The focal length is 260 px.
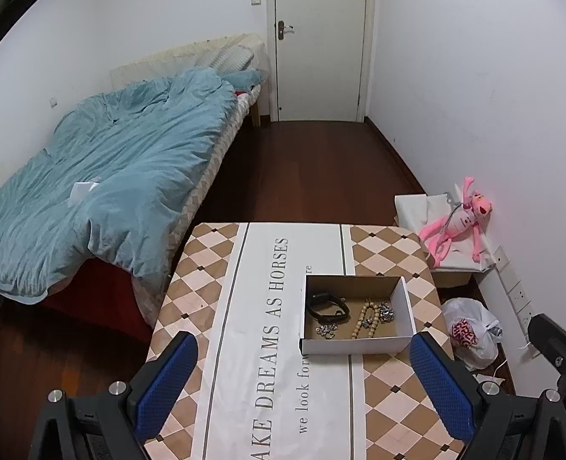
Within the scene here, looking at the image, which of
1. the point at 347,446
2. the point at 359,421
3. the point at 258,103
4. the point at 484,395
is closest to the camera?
the point at 484,395

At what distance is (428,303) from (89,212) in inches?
29.64

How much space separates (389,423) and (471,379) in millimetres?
353

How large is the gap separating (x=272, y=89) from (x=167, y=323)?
2350 millimetres

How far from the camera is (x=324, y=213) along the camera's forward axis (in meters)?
1.374

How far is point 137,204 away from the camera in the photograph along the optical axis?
0.525m

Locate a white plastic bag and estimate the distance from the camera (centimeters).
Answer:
(471,334), 61.9 centimeters

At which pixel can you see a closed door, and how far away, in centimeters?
(319, 43), 189.1 centimeters

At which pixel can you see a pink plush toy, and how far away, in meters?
(456, 227), 0.876 meters

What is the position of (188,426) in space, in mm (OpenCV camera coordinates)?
(-159, 304, 304)

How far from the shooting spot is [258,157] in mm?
1881

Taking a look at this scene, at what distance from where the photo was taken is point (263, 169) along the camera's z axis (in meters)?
1.740

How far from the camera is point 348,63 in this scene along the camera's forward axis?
6.594 ft

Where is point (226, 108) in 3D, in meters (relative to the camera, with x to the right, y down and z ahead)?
(-0.285, -0.607, 1.164)

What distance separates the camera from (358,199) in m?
1.461

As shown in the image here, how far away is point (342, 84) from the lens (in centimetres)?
216.8

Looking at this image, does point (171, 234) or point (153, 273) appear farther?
point (171, 234)

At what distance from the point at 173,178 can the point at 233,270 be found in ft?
1.024

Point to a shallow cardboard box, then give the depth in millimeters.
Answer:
(403, 305), 394 millimeters

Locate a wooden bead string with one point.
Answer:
(363, 321)

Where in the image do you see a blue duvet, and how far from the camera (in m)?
(106, 182), 0.532 m

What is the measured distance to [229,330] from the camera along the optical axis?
1.432ft

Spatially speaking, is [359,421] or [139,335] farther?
[139,335]
